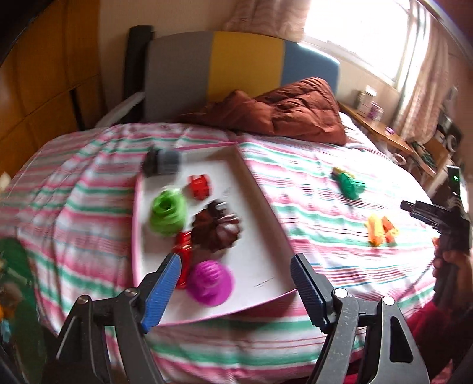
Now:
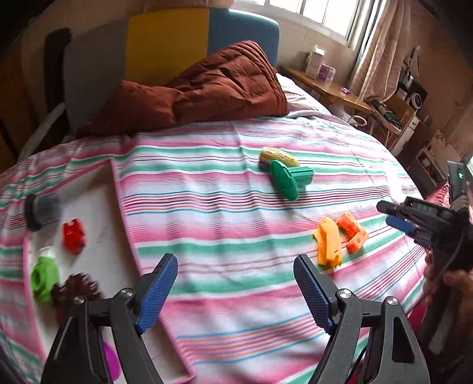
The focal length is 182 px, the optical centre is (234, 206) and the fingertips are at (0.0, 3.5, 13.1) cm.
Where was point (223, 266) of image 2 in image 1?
[315, 226]
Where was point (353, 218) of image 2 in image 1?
[390, 220]
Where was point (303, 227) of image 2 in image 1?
[359, 218]
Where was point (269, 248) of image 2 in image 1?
[340, 223]
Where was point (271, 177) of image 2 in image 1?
[339, 184]
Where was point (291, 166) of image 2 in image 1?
[352, 178]
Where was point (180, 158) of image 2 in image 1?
[280, 158]
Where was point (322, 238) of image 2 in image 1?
[370, 226]
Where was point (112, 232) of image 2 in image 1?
[238, 191]
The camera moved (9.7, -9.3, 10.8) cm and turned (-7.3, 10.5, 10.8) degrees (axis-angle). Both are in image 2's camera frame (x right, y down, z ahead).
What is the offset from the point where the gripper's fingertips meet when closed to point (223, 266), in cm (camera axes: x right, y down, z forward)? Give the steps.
In image 1: (315, 226)
Lens distortion: small
With the camera's turn undone = (315, 226) rotated by (7.3, -10.5, -10.8) degrees = (278, 191)
Shift in y = 191 - 266 = -75 px
Pixels from centre = 191 - 206 = -15 px
Depth = (focal length * move down - pixels from centre * move ahead) / shift = (182 * (-9.3) - (-15) * 10.8) / (-75) = (-1692.6 - (-162)) / (-75) = -1530.6 / (-75) = 20.4 cm
Right of the camera: about -1.4 cm
Down from the camera: about 7.0 cm
From the fingertips = (right, down, depth) - fingertips = (-1.4, 7.0, 20.4) - (0.0, 3.5, 13.1) = (-1.4, 3.5, 7.3) cm
If I closed now, would that point be between the fingertips? no
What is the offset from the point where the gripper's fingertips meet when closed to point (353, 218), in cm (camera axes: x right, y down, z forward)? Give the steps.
In image 1: (390, 220)
Lens distortion: too large to triangulate
Depth by eye: about 25.2 cm
Right of the camera: about 19.5 cm
Down from the camera: about 1.9 cm
From the fingertips = (right, down, depth) - fingertips = (19.5, 1.9, 25.2) - (0.0, 3.5, 13.1) = (19.5, -1.6, 12.1) cm
If I closed now, would that point be between the fingertips? no
